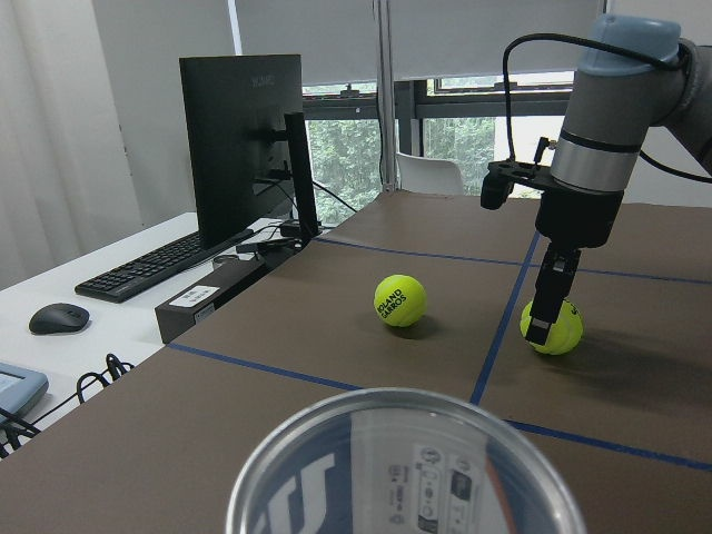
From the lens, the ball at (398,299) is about 65.2 centimeters away.
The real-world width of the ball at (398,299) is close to 6.7 centimeters.
